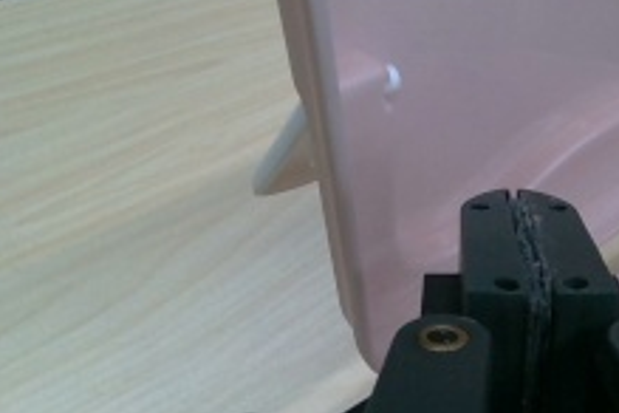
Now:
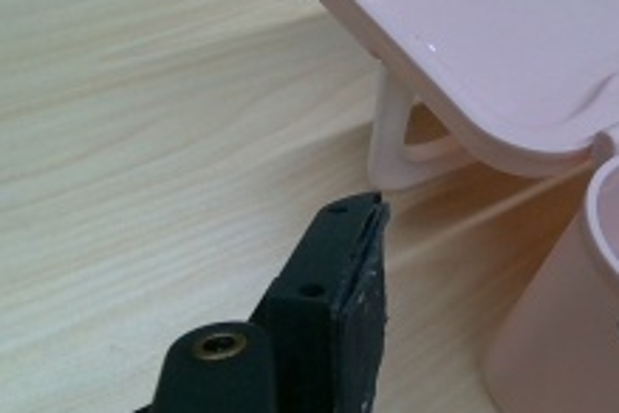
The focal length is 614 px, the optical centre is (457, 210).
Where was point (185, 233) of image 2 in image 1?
[100, 411]
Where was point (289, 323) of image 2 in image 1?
on the gripper
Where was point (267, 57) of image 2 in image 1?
[188, 200]
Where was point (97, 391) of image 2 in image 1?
out of view
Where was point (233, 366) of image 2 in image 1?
on the gripper
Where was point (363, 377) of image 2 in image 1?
on the gripper
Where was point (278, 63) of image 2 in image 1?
[200, 204]
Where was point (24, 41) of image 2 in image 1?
out of view
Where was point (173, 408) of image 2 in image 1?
on the gripper
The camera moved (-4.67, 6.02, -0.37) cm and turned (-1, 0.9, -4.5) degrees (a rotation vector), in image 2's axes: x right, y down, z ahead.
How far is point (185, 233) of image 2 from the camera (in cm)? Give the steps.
Match in image 1: (100, 411)
Lens distortion: small
Without the rotation = (100, 411) rotated by (1, -0.9, 4.5) degrees = (74, 372)
Shift in y = 372 - 233 = 139 px
Pixels from centre = 372 - 210 = 162 px
Depth = (focal length * move down - pixels from centre * move ahead) / shift = (614 * 6.02 - 162 * (-0.37)) / 139 = (3696.28 - (-59.94)) / 139 = 3756.22 / 139 = 27.0 cm
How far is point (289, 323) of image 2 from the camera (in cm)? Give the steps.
Match in image 1: it moves with the camera, so can't triangulate
Estimated depth ~ 7.3 cm
